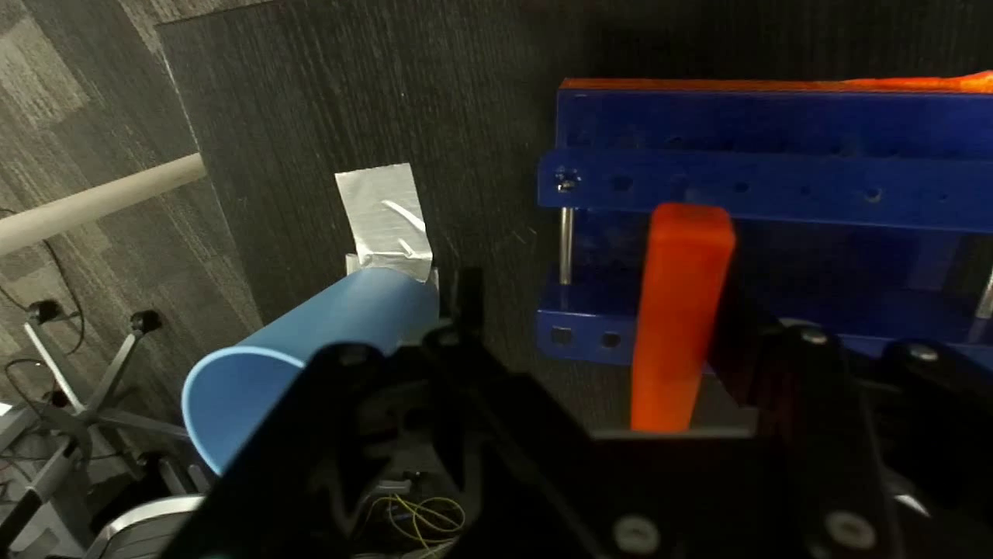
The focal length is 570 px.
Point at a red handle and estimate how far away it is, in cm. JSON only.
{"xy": [682, 310], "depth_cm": 15.4}
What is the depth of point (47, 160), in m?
1.618
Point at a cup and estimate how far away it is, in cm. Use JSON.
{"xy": [372, 310], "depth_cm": 28.1}
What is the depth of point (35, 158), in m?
1.625
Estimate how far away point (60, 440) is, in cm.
150.4
